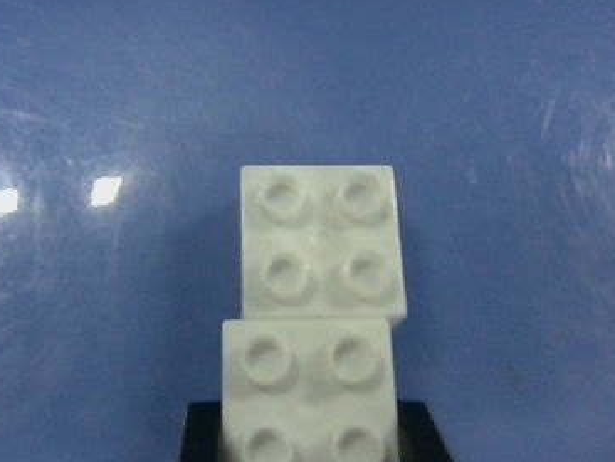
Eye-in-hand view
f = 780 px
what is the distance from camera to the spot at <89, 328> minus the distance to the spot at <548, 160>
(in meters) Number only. -0.027
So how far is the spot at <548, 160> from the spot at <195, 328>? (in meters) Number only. 0.093
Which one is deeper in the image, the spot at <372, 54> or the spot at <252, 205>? spot at <372, 54>
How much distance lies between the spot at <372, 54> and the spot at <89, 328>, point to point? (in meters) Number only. 0.096
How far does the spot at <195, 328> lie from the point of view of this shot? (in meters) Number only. 0.168
